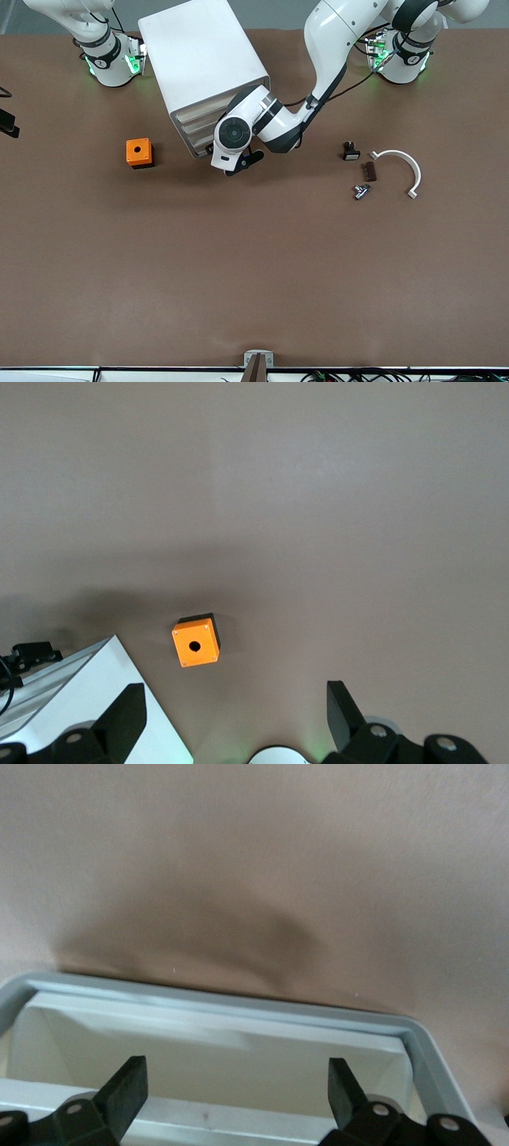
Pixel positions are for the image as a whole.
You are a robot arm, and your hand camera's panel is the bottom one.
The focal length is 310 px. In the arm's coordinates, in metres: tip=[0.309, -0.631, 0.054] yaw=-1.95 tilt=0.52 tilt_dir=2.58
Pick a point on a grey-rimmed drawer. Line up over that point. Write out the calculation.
Grey-rimmed drawer: at (239, 1004)
Spot straight below the gripper: (248, 1010)
Offset right in the picture ≈ -0.006 m
Offset up in the picture ≈ 0.002 m
Picture right, in the arm's axes = (cos(yaw), sin(yaw)) = (cos(-1.95), sin(-1.95)) = (-0.370, -0.929)
Picture up, in the arm's axes = (-sin(yaw), cos(yaw)) = (0.929, -0.370)
Move = offset right * picture right + offset up * picture up = -0.006 * (-0.370, -0.929) + 0.002 * (0.929, -0.370) = (0.004, 0.005) m
New position = tip + move = (0.309, -0.631) + (0.004, 0.005) = (0.313, -0.626) m
Length of the move = sqrt(0.004^2 + 0.005^2) = 0.006 m
Lined up before the move (within 0.02 m)? 0.006 < 0.02, so yes
